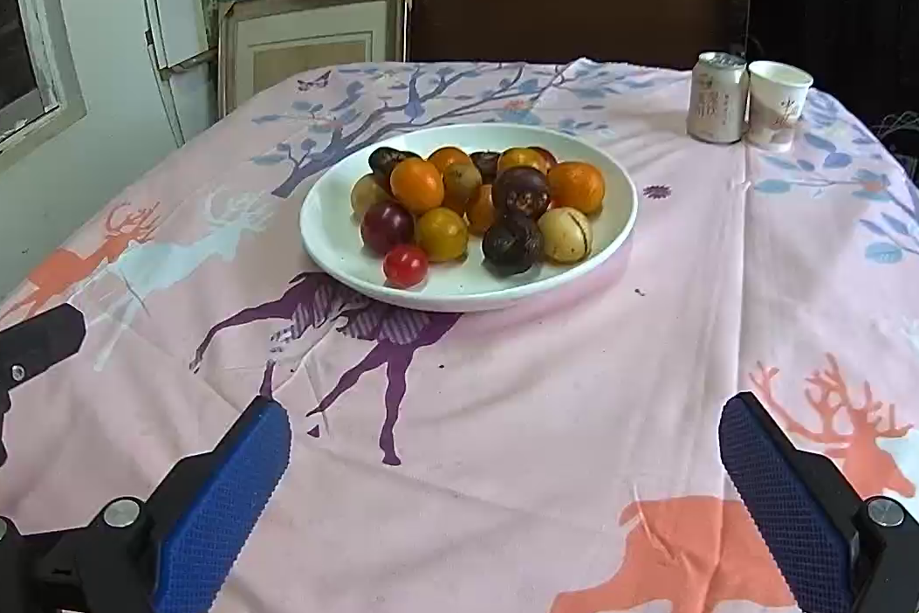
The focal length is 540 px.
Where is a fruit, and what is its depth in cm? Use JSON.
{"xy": [418, 187], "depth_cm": 37.1}
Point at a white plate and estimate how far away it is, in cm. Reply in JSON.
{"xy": [336, 215], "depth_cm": 42.0}
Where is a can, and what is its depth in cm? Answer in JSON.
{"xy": [719, 77], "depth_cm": 51.1}
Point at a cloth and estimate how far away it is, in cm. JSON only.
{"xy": [505, 546], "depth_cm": 21.2}
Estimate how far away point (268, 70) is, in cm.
141.4
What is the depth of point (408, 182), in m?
0.371
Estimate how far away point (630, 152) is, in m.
0.535
